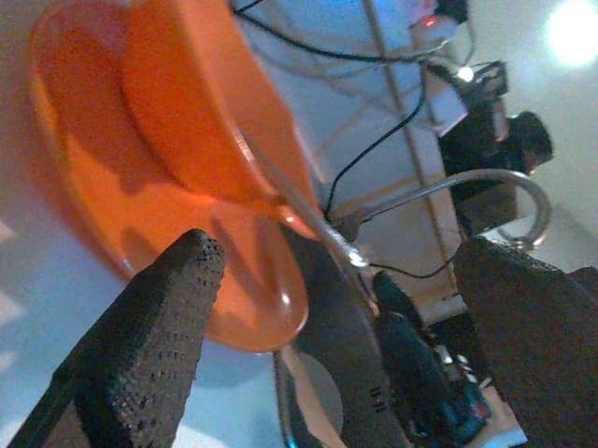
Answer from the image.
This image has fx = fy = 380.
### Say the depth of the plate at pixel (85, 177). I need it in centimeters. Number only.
12.7

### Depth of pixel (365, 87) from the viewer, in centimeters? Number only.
53.9

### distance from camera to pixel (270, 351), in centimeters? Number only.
22.1

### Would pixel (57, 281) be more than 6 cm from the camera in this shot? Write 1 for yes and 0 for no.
1

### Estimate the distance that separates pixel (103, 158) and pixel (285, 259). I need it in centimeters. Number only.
18.3

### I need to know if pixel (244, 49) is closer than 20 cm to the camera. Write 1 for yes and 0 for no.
0

